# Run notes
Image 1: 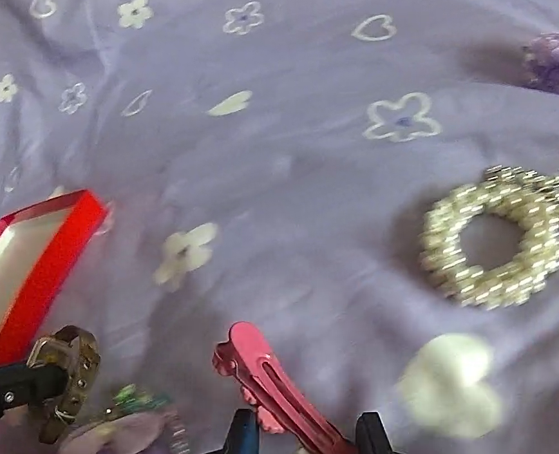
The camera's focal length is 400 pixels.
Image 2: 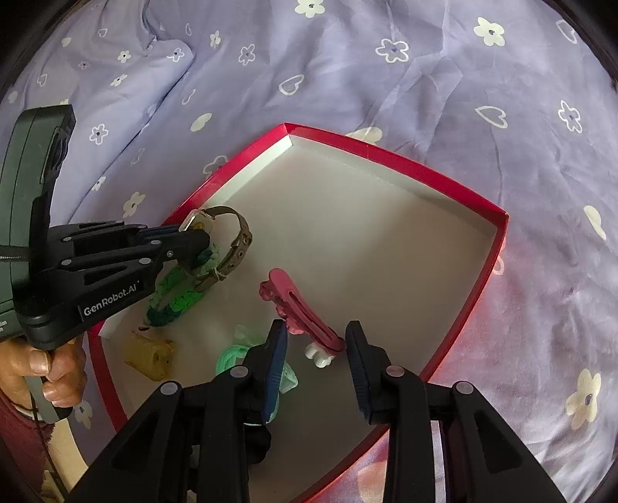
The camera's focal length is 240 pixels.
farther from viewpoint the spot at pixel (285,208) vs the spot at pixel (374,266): the spot at pixel (285,208)
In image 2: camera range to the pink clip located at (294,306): 12.3 cm
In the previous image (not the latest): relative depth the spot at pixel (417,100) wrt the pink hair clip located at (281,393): 11.5 cm
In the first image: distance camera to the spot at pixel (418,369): 12.3 cm
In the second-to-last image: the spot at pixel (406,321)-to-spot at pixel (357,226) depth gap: 3.8 cm
